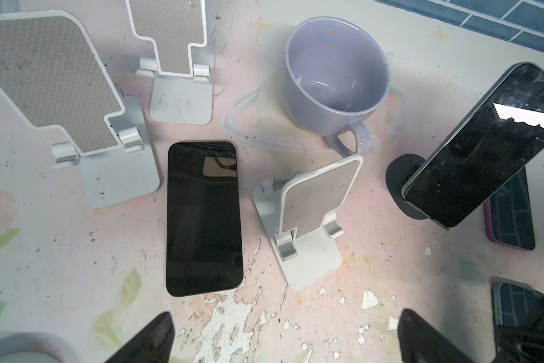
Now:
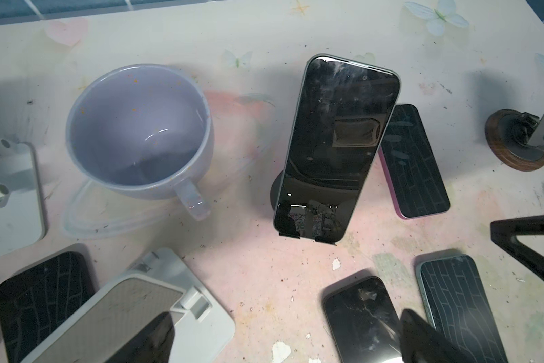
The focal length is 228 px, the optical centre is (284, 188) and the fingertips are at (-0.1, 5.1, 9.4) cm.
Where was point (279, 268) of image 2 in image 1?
[381, 233]
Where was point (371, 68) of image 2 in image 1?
out of view
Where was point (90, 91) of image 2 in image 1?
[306, 23]
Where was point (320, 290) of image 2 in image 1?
[411, 266]
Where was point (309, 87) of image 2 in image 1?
[506, 85]
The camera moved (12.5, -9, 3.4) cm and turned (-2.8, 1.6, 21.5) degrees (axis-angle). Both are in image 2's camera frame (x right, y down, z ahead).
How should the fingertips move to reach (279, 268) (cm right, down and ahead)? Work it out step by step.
Match in image 1: (381, 233)
Lens distortion: small
With the camera's turn undone = (381, 233) rotated by (2.8, -1.6, -21.5) degrees = (381, 185)
Parallax in x = 381 − 279 = 102 px
Pixels from centre = 381 − 284 = 97 px
Depth = (focal length × move right − pixels from centre × move ahead) / parallax = (228 × 12.5 − 97 × 3.4) / 102 = (2850 − 329.8) / 102 = 2520.2 / 102 = 24.7 cm
Right of the camera ≈ -0.5 cm
Down from the camera ≈ 8.1 cm
From the fingertips = (right, down, depth) − fingertips = (-0.5, 8.1, 24.7) − (-0.1, 5.1, 9.4) = (-0.4, 3.0, 15.3) cm
Would closing now pinch that exact spot? no
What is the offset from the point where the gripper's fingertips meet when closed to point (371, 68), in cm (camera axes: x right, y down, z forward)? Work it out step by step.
Match in image 1: out of view, so can't triangulate
Depth by eye ≈ 15.8 cm
Right of the camera ≈ 6.0 cm
Down from the camera ≈ -7.8 cm
From the fingertips = (right, down, depth) − fingertips = (6.0, -7.8, 15.8) − (-0.1, 5.1, 9.4) = (6.1, -12.9, 6.4) cm
Would closing now pinch that exact spot? no
